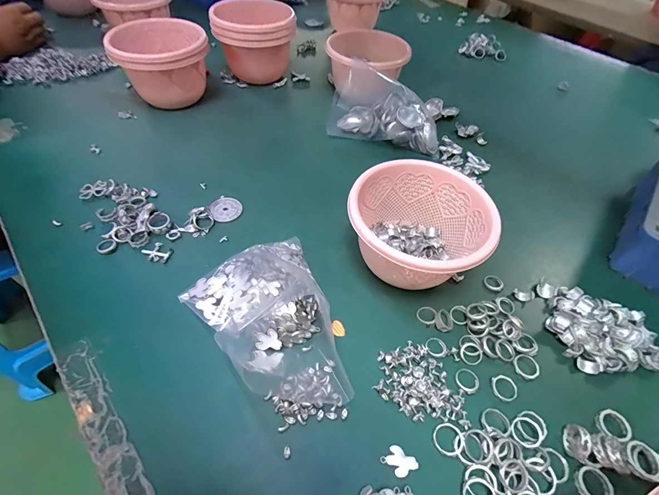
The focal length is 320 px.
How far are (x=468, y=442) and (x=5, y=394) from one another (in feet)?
3.76

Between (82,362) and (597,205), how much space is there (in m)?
0.67

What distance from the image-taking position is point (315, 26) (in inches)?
33.12

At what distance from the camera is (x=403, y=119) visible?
508 millimetres

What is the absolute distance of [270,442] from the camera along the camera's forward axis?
0.891 feet

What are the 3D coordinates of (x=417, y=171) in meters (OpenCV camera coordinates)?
(0.104, -0.090, 0.383)

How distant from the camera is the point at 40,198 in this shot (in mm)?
417

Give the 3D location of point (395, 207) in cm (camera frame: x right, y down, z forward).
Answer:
(8.5, -5.1, 41.7)

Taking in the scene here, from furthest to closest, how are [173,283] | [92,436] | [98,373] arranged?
1. [173,283]
2. [98,373]
3. [92,436]

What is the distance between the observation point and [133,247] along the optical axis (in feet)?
1.25

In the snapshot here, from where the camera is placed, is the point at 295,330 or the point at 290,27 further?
the point at 290,27

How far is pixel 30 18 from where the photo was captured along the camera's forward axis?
62.1 cm

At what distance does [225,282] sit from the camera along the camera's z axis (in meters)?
0.34

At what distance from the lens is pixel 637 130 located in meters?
0.61

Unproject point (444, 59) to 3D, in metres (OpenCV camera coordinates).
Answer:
(0.270, -0.439, 0.756)

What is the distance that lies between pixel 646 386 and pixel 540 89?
2.085 ft

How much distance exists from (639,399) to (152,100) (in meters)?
0.77

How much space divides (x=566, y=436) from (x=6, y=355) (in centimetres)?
112.3

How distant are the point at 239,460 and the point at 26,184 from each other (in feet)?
1.44

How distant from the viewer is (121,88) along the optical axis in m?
0.62

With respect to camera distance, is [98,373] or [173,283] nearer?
[98,373]

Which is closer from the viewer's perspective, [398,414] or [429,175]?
[398,414]

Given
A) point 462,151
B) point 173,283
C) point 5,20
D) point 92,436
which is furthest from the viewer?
point 5,20
